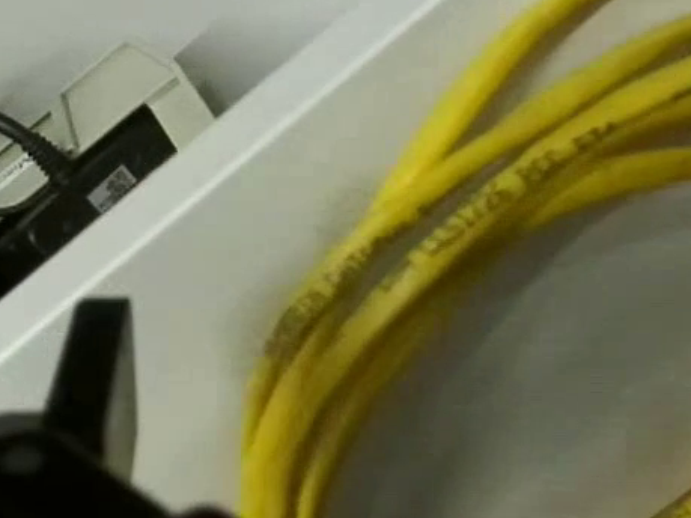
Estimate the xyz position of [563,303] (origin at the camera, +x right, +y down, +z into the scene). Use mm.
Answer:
(43, 9, 221)

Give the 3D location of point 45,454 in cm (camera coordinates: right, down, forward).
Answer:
(-3.1, 2.0, 11.2)

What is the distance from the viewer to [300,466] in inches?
8.02

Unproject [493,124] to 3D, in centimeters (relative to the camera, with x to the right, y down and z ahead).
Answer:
(2.5, -2.3, 19.2)

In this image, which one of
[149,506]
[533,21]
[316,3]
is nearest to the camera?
[149,506]

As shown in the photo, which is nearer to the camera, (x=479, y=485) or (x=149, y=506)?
(x=149, y=506)

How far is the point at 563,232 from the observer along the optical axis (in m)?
0.212

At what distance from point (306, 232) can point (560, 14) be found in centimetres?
5.6

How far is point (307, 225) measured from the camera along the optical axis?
0.197m

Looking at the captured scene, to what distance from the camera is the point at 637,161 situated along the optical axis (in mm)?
198

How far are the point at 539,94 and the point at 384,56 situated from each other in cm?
2.8

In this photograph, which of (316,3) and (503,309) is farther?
(316,3)

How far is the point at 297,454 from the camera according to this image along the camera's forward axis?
0.202 meters

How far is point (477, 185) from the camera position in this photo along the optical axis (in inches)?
7.68

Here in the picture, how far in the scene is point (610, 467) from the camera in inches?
9.67

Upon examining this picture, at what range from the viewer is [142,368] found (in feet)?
0.659

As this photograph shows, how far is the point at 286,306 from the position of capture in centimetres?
20.1

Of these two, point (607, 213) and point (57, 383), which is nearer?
point (57, 383)

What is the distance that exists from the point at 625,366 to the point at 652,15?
75 millimetres

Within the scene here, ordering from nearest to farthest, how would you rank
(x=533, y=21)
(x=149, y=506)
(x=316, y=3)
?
(x=149, y=506) → (x=533, y=21) → (x=316, y=3)

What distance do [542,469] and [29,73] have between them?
322mm

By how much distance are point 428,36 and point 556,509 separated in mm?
116

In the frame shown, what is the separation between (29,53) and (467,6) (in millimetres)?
331
